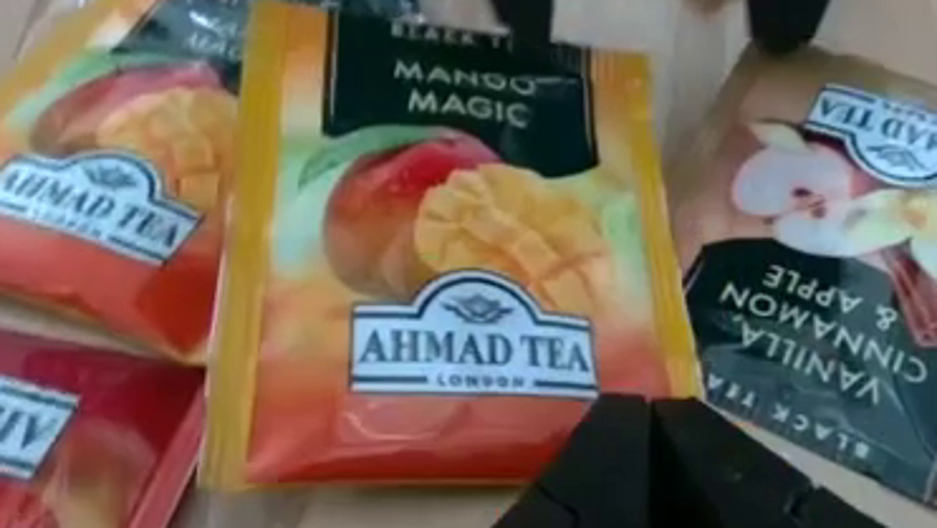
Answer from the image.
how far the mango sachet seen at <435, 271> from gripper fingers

about 3.4 cm

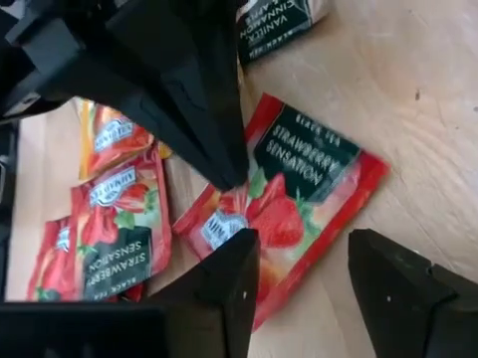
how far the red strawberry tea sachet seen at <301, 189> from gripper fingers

about 1.6 cm

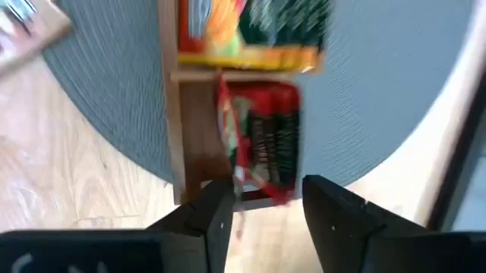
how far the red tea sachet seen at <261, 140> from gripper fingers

about 3.0 cm

